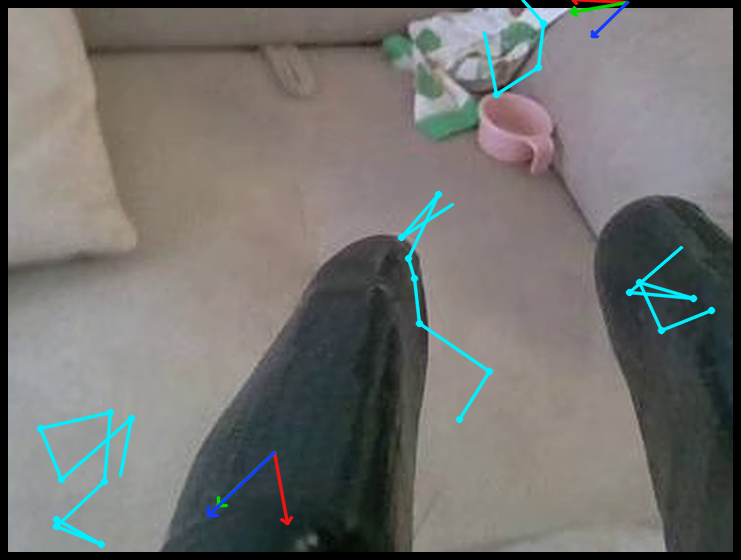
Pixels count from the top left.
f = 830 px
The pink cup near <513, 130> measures eight centimetres across.
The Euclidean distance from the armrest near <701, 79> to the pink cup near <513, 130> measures nineteen centimetres.
